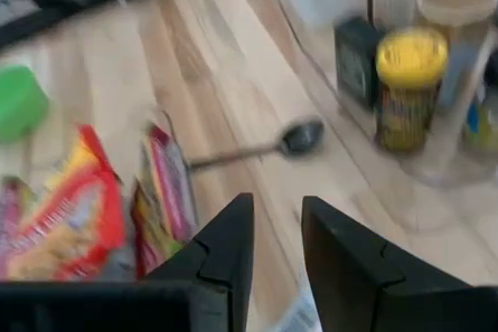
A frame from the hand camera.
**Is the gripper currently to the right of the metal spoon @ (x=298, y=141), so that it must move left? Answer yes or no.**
No.

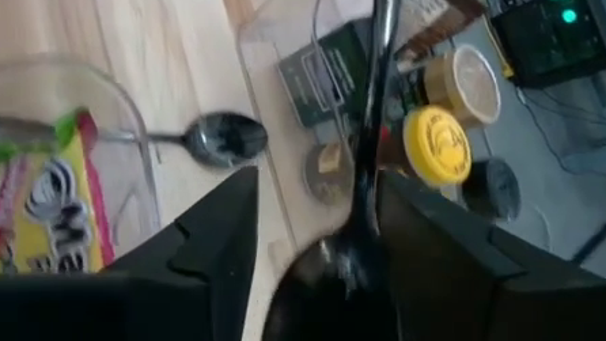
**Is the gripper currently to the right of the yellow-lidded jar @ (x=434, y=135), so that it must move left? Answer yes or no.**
No.

